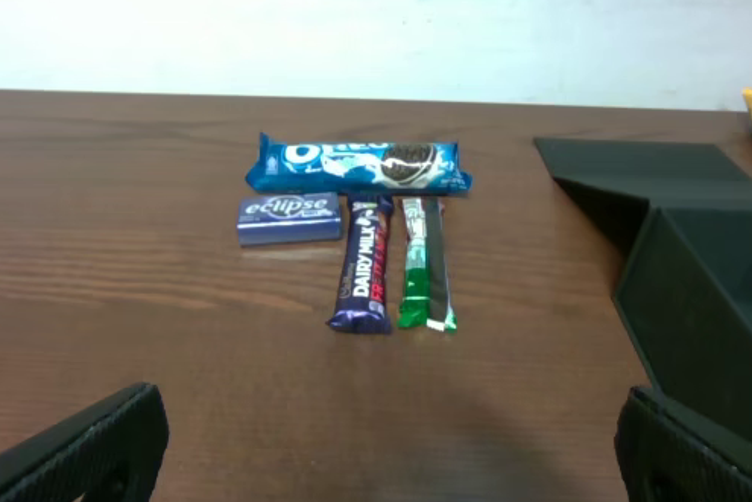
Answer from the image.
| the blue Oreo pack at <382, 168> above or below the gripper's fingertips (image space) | above |
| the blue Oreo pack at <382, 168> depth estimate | 410 millimeters |
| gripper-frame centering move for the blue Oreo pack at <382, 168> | left 5 millimeters and down 57 millimeters |
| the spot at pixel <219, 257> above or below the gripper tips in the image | above |
